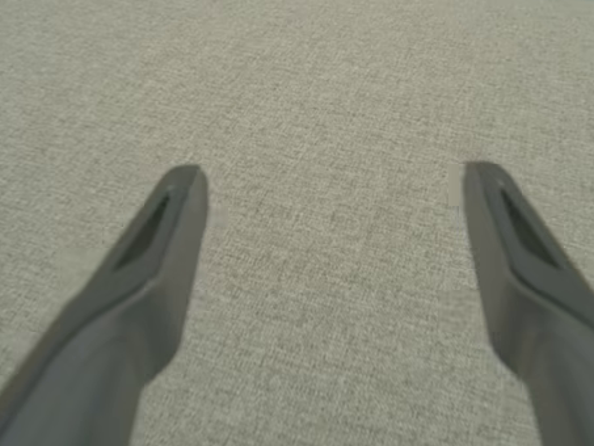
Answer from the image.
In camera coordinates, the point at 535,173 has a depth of 24.0 centimetres.
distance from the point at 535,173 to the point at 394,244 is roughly 6.6 centimetres
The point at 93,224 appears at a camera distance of 22.8 centimetres.
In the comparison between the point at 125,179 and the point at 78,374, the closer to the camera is the point at 78,374.
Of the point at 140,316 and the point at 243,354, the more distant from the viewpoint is the point at 243,354.
